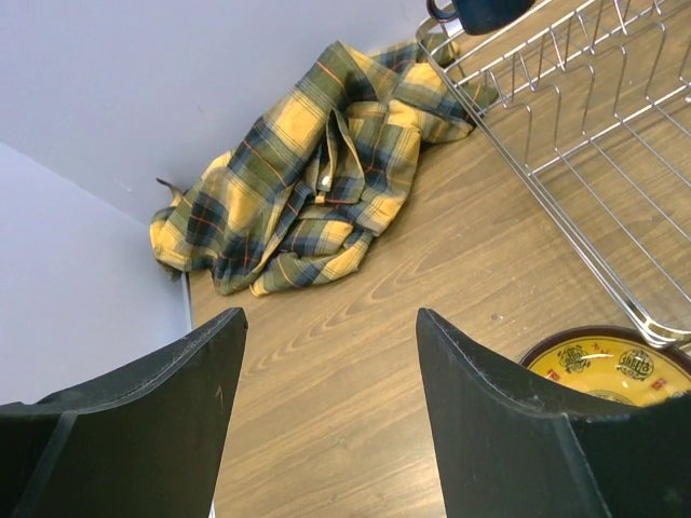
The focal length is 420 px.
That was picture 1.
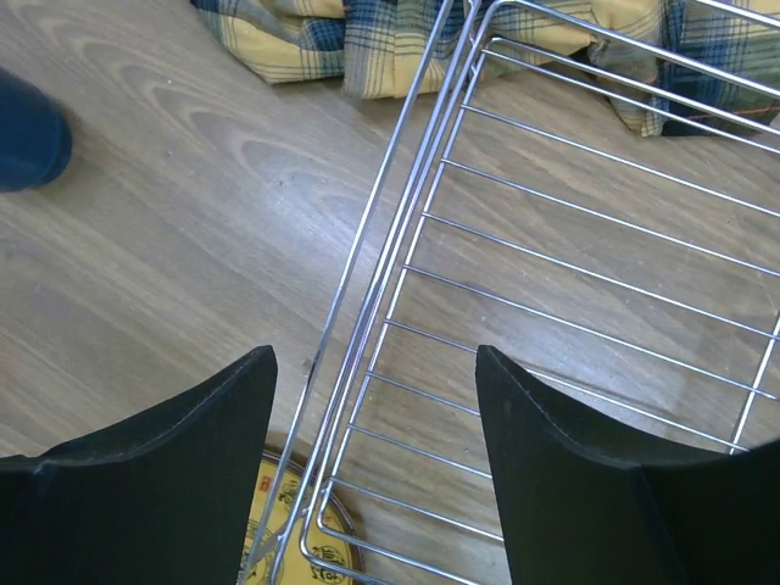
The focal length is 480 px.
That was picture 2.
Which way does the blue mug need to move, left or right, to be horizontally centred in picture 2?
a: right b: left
a: right

